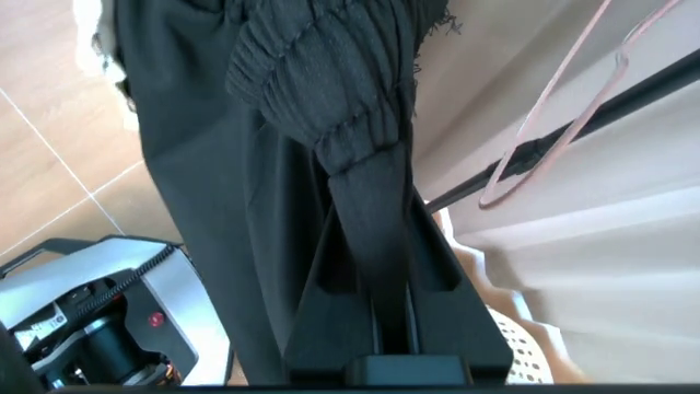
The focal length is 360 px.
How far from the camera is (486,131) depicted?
0.768 metres

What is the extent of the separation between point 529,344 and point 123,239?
101.1 centimetres

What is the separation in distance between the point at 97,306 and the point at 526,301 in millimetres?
1182

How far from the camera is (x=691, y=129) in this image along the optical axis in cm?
48.1

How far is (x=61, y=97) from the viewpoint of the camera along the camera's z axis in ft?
3.405

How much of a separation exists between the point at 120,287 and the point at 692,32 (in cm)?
103.9

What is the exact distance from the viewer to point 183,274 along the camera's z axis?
0.795m

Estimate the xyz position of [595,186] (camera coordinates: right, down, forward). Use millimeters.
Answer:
(467, -19, 653)

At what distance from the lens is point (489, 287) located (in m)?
1.211

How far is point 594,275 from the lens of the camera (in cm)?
80.3

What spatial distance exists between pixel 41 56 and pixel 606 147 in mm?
1485

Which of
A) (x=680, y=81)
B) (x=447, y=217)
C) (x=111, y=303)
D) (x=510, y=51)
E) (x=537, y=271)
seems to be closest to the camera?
(x=680, y=81)

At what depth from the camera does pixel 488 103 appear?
0.724 meters

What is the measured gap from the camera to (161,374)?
77.3 centimetres

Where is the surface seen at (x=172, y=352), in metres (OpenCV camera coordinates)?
(-0.381, 0.342, 0.763)

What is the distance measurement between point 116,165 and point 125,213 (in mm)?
149

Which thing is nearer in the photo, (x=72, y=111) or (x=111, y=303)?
(x=111, y=303)

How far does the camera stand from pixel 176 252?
803 mm

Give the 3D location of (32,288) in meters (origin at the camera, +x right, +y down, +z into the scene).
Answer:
(-0.646, 0.189, 0.714)

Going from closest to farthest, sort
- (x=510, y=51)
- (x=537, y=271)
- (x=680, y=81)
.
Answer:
(x=680, y=81)
(x=510, y=51)
(x=537, y=271)

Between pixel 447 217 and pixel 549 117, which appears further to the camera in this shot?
pixel 447 217

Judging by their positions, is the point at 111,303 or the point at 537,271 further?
the point at 537,271

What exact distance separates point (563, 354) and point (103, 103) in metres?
1.693
